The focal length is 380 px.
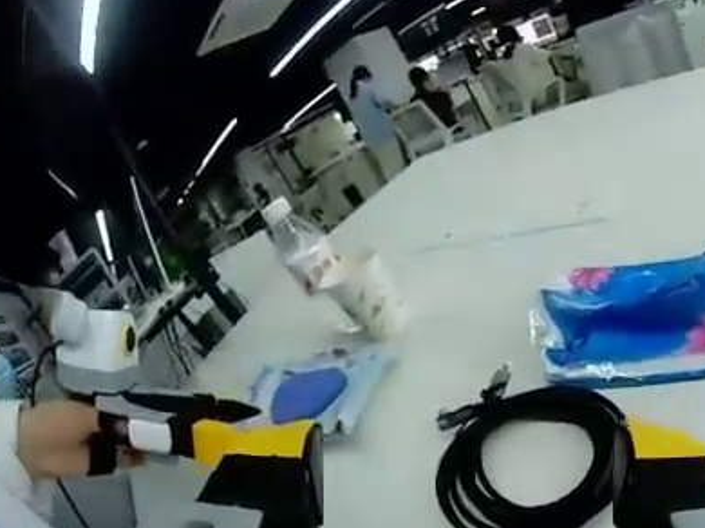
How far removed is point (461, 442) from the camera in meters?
0.210

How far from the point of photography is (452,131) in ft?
9.633

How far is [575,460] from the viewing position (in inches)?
6.23

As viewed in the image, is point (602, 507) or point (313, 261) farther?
point (313, 261)

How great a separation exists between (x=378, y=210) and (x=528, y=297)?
0.634 metres

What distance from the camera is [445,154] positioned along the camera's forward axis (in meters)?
1.062

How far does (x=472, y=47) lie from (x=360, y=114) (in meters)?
1.309

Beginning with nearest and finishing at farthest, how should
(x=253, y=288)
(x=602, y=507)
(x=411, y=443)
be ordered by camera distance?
(x=602, y=507)
(x=411, y=443)
(x=253, y=288)

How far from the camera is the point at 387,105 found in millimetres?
3530

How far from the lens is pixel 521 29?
269.9 centimetres

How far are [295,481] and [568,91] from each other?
3008mm

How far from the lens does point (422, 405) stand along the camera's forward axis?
27.7cm

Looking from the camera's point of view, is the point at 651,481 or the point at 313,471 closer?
the point at 651,481

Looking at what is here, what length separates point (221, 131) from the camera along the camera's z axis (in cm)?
524.6

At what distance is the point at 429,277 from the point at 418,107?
2.803 meters

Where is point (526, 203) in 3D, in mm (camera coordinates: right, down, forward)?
(227, -81, 460)

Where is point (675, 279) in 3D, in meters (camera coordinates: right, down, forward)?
(0.186, 0.011, 0.165)

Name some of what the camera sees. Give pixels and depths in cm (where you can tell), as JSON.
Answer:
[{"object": "cable", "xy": [534, 463]}, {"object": "bottle", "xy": [300, 254], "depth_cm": 42.6}, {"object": "blue pouch", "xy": [642, 319], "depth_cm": 18.2}]
